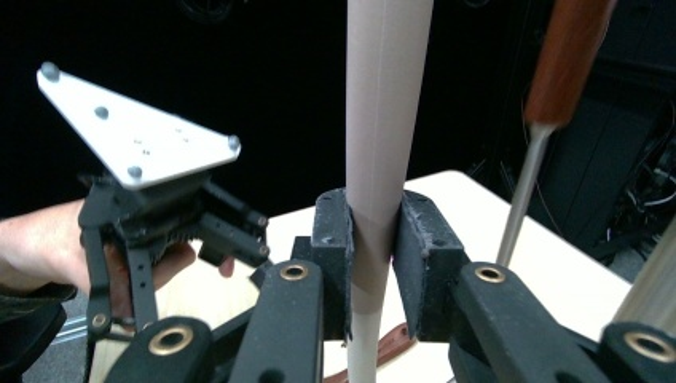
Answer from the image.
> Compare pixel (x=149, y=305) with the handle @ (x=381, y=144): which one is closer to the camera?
the handle @ (x=381, y=144)
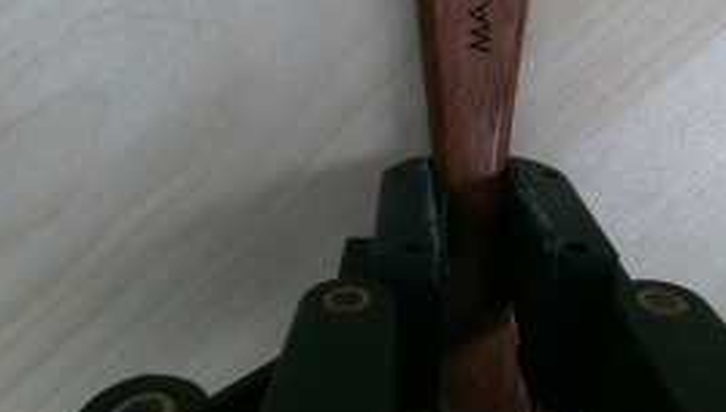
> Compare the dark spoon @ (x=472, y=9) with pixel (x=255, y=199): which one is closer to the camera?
the dark spoon @ (x=472, y=9)
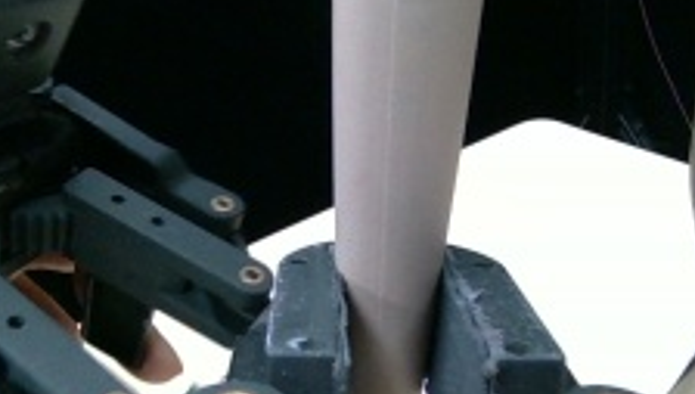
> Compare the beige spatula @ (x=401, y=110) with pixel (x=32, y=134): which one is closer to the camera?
the beige spatula @ (x=401, y=110)
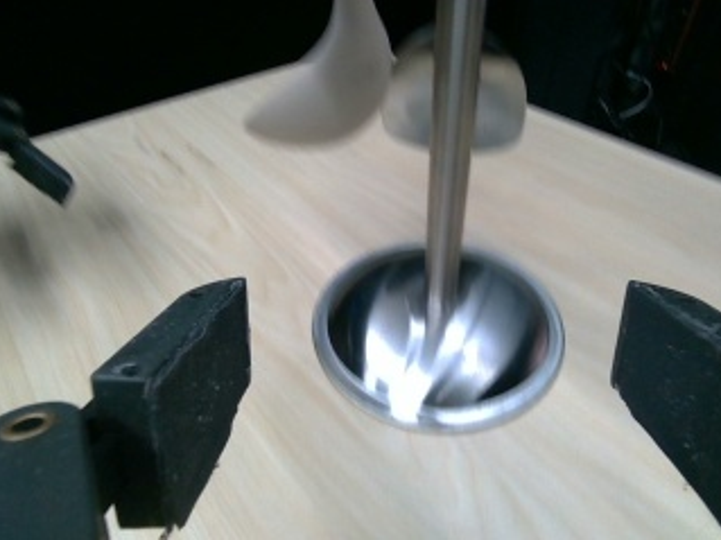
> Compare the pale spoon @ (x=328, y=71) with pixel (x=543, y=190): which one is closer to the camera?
the pale spoon @ (x=328, y=71)
